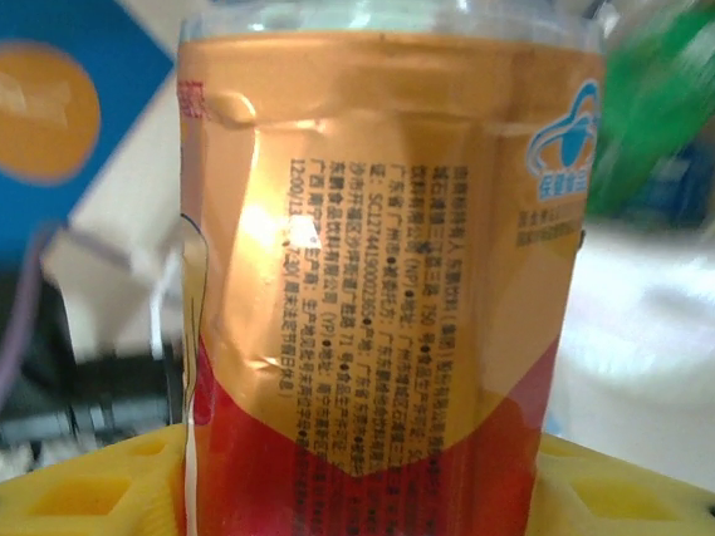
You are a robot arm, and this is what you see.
Operator: Distance of the point at <50, 485> from the lens (cm)?
Robot: 7 centimeters
Operator: Can you tell how far the point at <569, 448> is from the camera (cm)?
Robot: 8 centimeters
Operator: From where the camera sits, does the point at <0, 406> lie nearer than the point at <464, 424>? Return a boolean.
Robot: false
Operator: Out of the point at <54, 493> and the point at <24, 235>, which one is the farther away?
Robot: the point at <24, 235>
Operator: The point at <54, 493> and the point at <464, 424>: distance (cm)?
Robot: 6 centimeters
